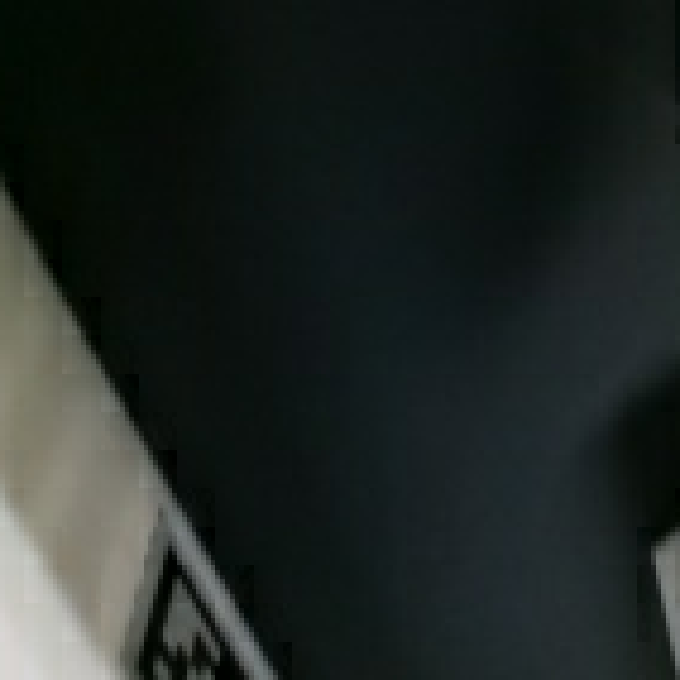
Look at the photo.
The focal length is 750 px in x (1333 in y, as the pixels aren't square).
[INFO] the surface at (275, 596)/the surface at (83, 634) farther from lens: the surface at (275, 596)
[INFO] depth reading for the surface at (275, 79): 4.5 inches
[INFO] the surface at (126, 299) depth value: 4.7 inches
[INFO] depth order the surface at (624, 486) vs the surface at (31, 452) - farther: the surface at (624, 486)
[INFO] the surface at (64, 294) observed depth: 4.7 inches
